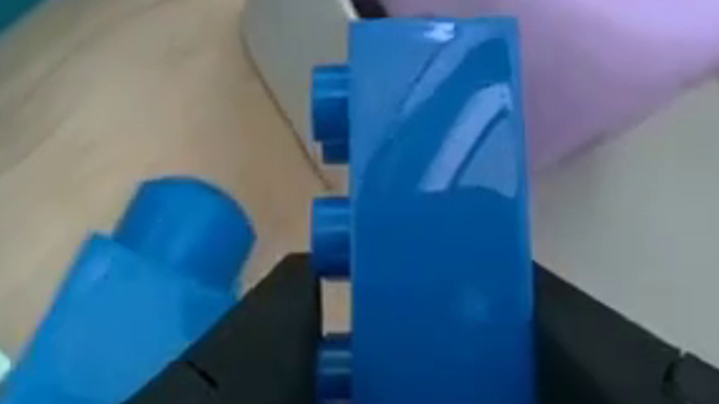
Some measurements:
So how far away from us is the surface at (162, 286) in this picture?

The depth is 14.2 centimeters.

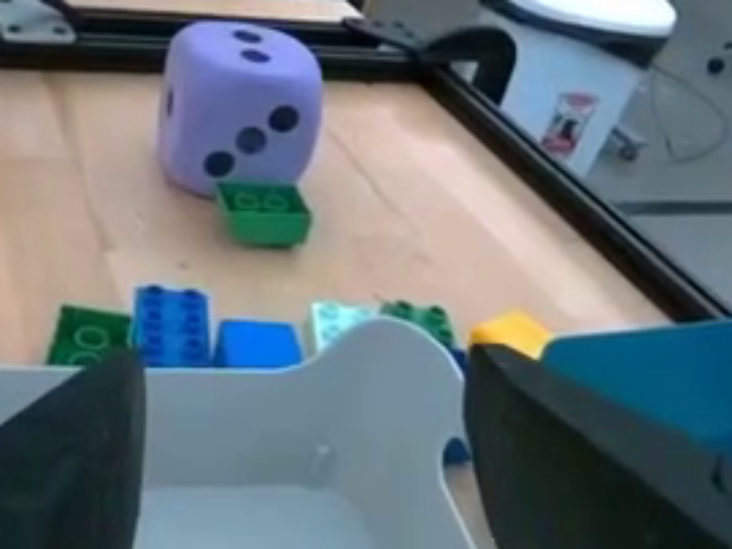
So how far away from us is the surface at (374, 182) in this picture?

The depth is 55.9 centimeters.

